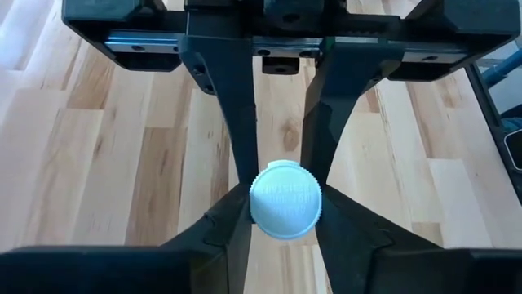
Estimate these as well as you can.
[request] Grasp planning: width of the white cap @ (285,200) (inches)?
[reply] About 1.0 in, judging by the image.
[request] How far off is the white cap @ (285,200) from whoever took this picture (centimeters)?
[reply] About 9.1 cm from the camera.
